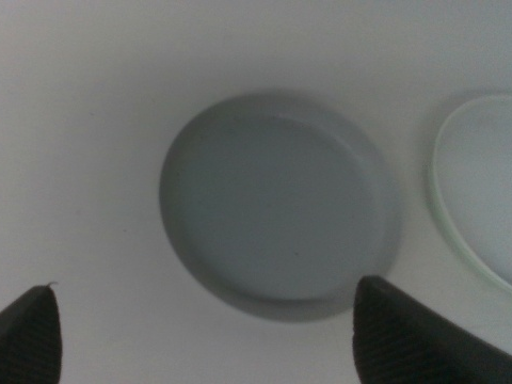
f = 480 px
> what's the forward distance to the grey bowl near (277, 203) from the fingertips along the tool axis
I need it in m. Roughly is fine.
approximately 0.25 m
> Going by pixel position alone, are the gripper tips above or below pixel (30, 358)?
above
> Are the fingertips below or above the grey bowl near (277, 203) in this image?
below
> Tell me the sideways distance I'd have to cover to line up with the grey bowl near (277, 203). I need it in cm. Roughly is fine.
right by 6 cm
